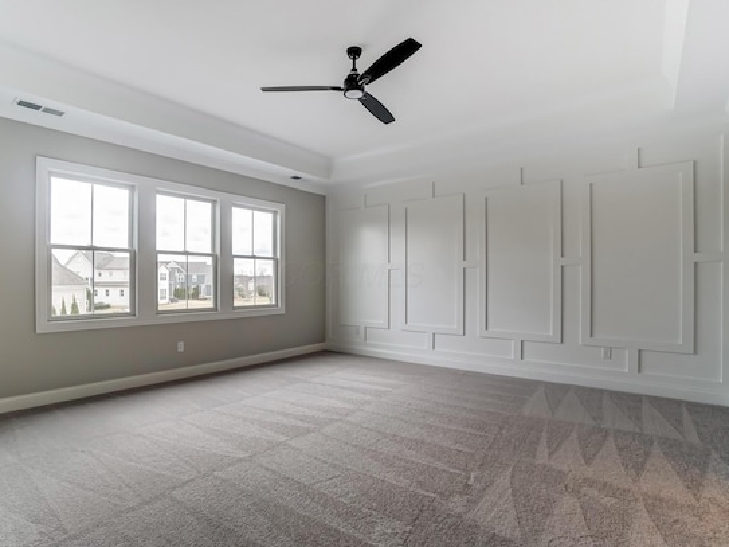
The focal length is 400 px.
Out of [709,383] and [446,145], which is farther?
[446,145]

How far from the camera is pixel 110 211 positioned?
13.9 ft

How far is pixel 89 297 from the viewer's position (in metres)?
4.04

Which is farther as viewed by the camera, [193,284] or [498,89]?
[193,284]

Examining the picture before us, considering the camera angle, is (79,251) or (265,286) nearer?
(79,251)

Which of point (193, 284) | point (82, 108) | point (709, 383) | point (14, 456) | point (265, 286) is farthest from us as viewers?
point (265, 286)

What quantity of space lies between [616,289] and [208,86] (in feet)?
15.3

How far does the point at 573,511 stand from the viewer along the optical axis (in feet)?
7.09

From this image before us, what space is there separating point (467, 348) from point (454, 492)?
324 cm

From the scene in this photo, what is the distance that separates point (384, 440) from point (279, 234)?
3870 mm

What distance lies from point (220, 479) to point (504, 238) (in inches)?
166

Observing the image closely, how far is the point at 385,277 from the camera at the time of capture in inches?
244

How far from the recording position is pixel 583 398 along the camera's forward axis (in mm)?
4205

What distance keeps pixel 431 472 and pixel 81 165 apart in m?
4.27

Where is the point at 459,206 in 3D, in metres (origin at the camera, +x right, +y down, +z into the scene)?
(1.28, -0.91, 5.52)

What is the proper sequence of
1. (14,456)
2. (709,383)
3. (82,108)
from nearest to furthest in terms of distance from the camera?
(14,456)
(82,108)
(709,383)

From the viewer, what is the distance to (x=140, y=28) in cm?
277

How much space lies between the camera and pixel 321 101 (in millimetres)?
4072

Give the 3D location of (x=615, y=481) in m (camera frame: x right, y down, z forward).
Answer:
(1.49, 1.25, 2.50)

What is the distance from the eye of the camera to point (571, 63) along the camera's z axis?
138 inches

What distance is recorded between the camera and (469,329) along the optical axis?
5422 millimetres

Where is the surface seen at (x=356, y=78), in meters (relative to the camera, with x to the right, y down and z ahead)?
(-0.07, -1.48, 3.04)

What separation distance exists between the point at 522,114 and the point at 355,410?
3669mm
